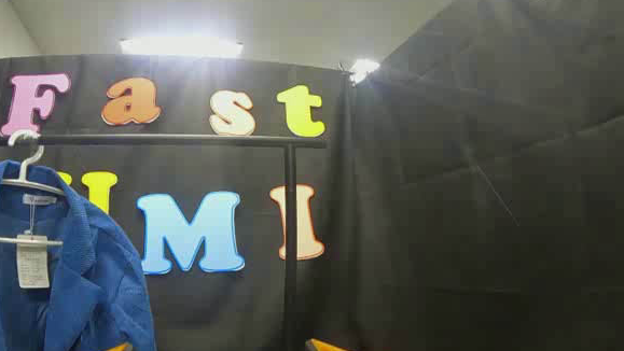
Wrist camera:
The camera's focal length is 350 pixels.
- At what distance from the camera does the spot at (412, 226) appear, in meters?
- 1.02 meters
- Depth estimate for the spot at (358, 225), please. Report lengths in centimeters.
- 119 centimeters
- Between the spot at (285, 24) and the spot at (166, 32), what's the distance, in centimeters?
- 104 centimeters
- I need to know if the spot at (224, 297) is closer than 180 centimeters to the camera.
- yes
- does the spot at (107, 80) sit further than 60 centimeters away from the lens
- yes
